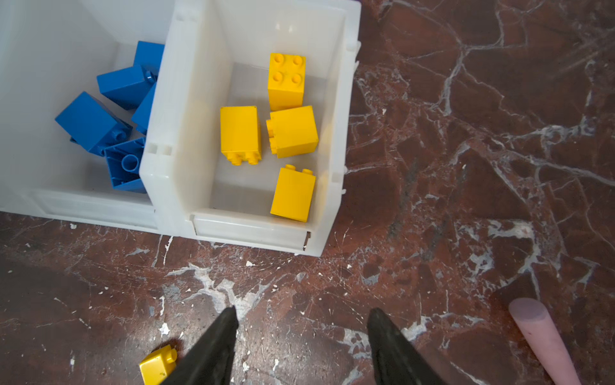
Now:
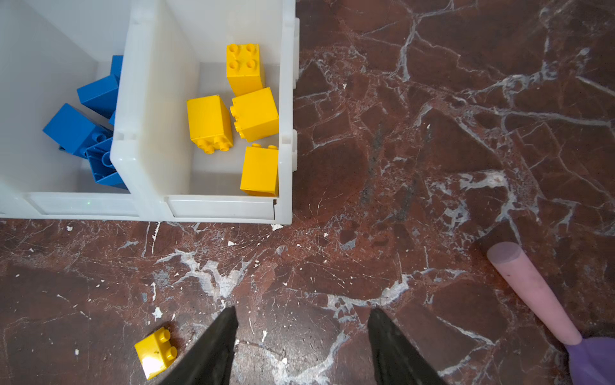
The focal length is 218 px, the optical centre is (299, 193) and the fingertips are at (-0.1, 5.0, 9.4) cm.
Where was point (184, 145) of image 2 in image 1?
[210, 153]
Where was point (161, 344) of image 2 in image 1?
[167, 364]
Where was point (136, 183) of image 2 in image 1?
[163, 200]
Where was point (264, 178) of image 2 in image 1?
[296, 205]
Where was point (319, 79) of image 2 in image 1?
[358, 99]
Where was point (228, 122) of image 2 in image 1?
[262, 136]
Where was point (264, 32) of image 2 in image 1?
[312, 43]
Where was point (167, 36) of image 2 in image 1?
[211, 36]
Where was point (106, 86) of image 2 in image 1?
[131, 77]
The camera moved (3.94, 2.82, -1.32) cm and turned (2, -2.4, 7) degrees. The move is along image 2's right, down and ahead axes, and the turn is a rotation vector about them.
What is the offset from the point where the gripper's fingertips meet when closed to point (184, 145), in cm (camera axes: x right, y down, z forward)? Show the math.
In image 1: (210, 153)
Lens distortion: small
Without the rotation = (210, 153) rotated by (-2, 2.4, -7) degrees = (217, 172)
Disparity in x = 217 − 184 = 33 px
Pixels from centre = 217 − 299 = -82 px
Depth = (focal length × move right − pixels from centre × move ahead) / disparity = (218 × 3.94 − (-82) × (-1.32)) / 33 = (858.92 − 108.24) / 33 = 750.68 / 33 = 22.7 cm
Right of the camera ≈ -12.0 cm
Down from the camera ≈ -4.7 cm
Offset = (right, down, depth) − fingertips = (-12.0, -4.7, 22.7) − (-0.1, 5.0, 9.4) = (-11.9, -9.7, 13.3) cm
Between the fingers? no
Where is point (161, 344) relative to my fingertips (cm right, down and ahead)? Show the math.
In image 1: (167, 364)
Lens distortion: small
Without the rotation = (167, 364) rotated by (-2, 2.4, -7) degrees = (198, 387)
Disparity in y = 387 − 344 = 43 px
Pixels from centre = 387 − 193 = 194 px
Depth = (focal length × move down − pixels from centre × move ahead) / disparity = (218 × 2.82 − 194 × (-1.32)) / 43 = (614.76 − (-256.08)) / 43 = 870.84 / 43 = 20.3 cm
Right of the camera ≈ -13.0 cm
Down from the camera ≈ 13.2 cm
Offset = (right, down, depth) − fingertips = (-13.0, 13.2, 20.3) − (-0.1, 5.0, 9.4) = (-12.9, 8.2, 10.9) cm
Between the fingers? no
